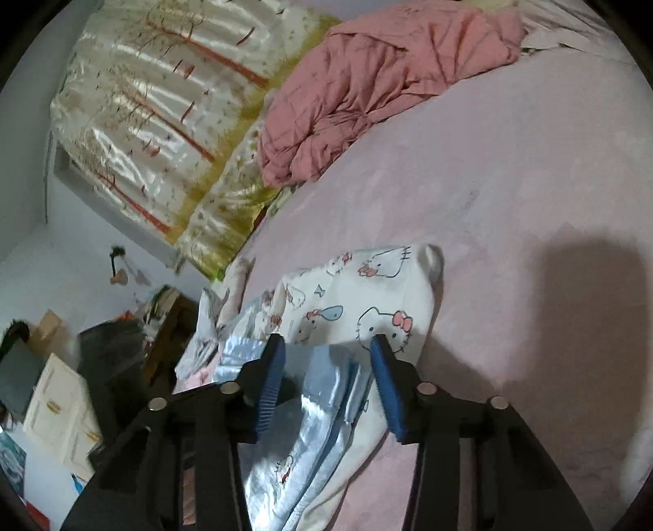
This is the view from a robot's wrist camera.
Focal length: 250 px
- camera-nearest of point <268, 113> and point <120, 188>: point <268, 113>
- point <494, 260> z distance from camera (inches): 4.6
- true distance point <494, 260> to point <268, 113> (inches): 34.2
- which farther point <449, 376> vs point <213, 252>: point <213, 252>
